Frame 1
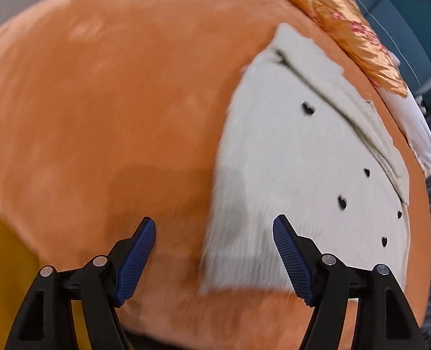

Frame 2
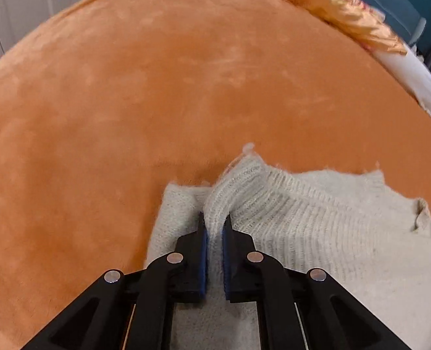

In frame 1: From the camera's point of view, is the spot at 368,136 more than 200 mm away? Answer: yes
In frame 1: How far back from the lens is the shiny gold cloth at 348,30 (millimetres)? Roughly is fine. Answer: 564
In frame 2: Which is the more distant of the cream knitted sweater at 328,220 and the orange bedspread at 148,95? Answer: orange bedspread
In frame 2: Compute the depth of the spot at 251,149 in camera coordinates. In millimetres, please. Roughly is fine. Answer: 155
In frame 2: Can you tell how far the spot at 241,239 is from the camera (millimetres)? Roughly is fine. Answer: 91
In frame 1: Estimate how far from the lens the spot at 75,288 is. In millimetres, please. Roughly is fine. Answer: 56
